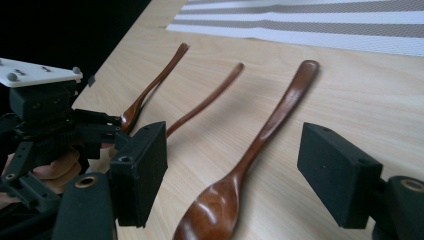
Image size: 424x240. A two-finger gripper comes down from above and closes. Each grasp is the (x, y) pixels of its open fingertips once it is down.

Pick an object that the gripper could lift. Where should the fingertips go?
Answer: [[202, 98], [215, 114]]

